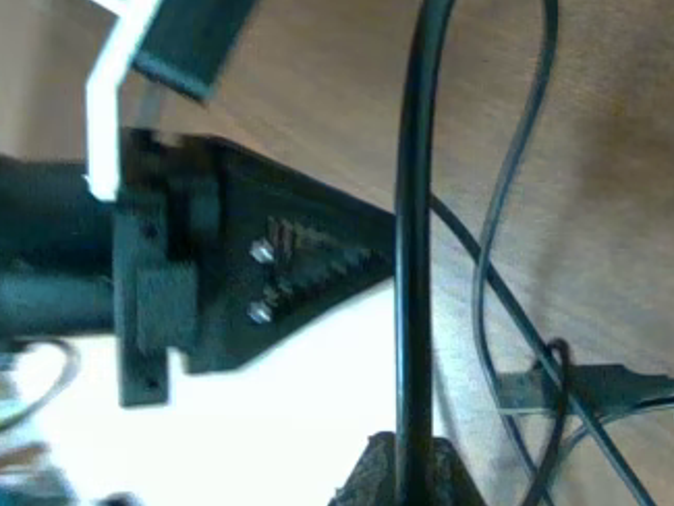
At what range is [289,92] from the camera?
423 mm

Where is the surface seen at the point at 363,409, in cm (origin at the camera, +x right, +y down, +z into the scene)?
(1.6, 8.5, 37.2)

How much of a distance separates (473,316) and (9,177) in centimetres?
19.7

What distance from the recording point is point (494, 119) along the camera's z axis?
30.7 cm

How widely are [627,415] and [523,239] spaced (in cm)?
8.6

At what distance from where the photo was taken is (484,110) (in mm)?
311

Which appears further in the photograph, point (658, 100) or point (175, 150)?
point (658, 100)

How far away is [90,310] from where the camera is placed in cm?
21.1

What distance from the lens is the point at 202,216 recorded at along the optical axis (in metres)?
0.20

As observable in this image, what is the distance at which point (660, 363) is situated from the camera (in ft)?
0.82

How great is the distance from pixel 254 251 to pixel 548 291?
139mm

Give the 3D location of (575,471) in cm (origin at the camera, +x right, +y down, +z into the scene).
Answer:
(10.1, 9.3, 27.8)

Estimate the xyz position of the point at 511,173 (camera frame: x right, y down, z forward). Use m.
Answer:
(0.080, -0.036, 0.300)

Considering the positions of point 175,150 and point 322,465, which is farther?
point 322,465

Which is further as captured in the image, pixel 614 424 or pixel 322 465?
pixel 322 465

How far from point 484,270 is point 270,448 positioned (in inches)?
7.88

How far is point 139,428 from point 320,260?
0.39m

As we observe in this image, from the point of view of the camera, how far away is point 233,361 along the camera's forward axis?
0.739 ft

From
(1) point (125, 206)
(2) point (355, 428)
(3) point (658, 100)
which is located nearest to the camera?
(1) point (125, 206)

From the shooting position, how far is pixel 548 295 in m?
0.29

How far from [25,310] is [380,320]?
0.635 ft

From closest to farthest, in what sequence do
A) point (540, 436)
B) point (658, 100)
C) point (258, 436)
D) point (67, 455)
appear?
1. point (658, 100)
2. point (540, 436)
3. point (258, 436)
4. point (67, 455)

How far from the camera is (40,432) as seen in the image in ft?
2.31
